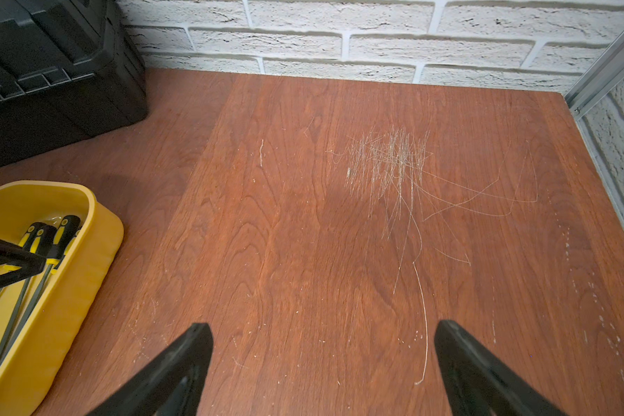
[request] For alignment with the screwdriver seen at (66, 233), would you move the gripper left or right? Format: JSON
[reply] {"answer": "left"}
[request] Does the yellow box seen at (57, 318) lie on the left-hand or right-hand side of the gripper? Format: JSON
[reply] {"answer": "left"}
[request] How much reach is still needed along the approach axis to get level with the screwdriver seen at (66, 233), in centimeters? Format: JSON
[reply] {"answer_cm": 17.2}
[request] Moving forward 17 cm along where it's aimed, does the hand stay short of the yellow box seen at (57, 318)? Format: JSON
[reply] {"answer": false}
